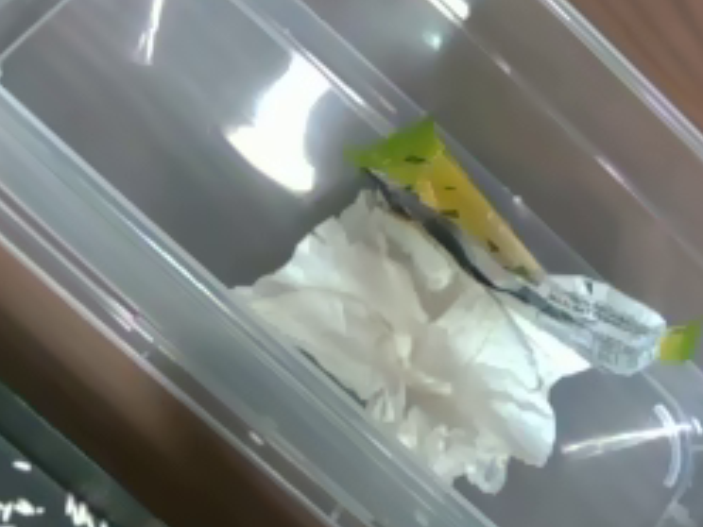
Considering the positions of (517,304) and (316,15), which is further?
(316,15)

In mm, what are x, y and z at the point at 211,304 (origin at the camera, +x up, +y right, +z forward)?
(-10, -33, 214)

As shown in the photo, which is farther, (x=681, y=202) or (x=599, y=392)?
(x=599, y=392)

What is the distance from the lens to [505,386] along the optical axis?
0.300 metres

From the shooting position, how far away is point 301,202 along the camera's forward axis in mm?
340

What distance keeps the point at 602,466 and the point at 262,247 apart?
0.152 metres

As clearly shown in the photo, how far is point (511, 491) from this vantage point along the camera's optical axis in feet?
1.092

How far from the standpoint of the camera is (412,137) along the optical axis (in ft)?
1.062

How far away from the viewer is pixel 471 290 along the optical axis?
0.300 metres

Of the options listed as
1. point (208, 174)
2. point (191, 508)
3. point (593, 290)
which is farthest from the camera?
point (208, 174)

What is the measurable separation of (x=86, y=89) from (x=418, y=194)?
0.122 meters

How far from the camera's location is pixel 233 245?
328 millimetres

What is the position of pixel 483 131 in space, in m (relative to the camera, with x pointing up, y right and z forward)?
(0.046, 0.046, 0.334)

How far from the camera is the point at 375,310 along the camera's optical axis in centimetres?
29.7

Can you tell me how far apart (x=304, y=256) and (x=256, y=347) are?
85 mm

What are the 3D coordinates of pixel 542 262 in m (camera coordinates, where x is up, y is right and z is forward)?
(0.000, 0.071, 0.351)

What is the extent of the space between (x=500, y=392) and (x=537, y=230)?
3.13 inches

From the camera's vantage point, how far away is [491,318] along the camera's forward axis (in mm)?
300

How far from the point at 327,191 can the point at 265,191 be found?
0.023 metres

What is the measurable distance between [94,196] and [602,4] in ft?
0.916

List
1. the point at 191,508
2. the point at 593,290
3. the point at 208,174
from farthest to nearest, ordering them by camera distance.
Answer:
the point at 208,174
the point at 191,508
the point at 593,290

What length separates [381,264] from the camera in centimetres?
30.0
